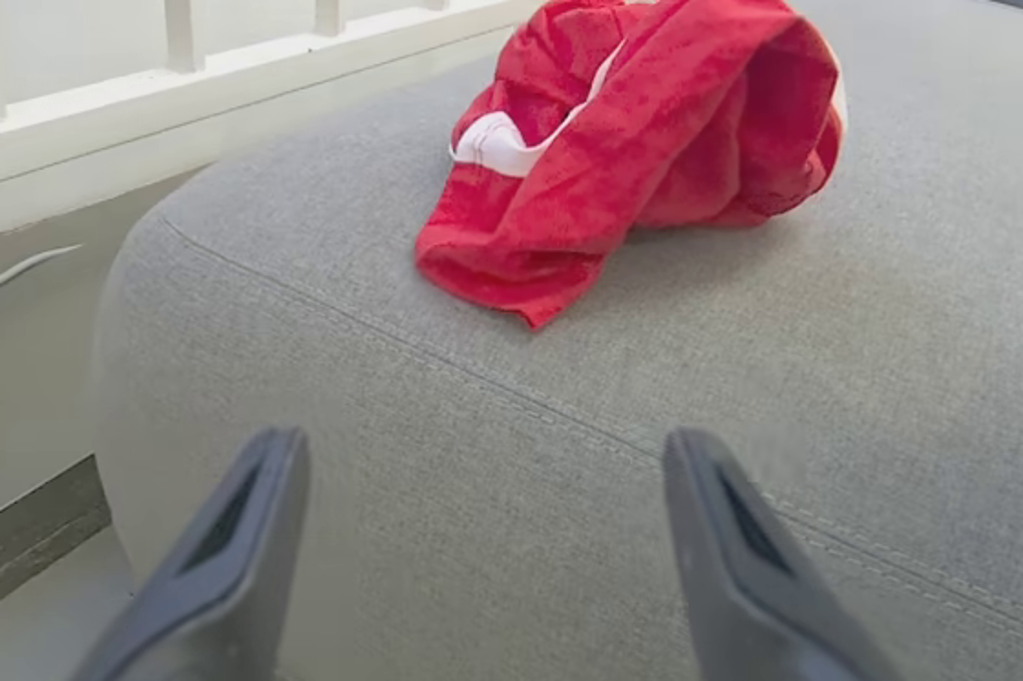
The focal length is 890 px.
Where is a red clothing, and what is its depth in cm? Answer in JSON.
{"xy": [653, 121], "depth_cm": 32.3}
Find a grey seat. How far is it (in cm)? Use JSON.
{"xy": [954, 349], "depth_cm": 35.1}
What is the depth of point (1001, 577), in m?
0.290
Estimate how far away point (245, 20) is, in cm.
100.5
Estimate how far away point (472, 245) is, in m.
0.354
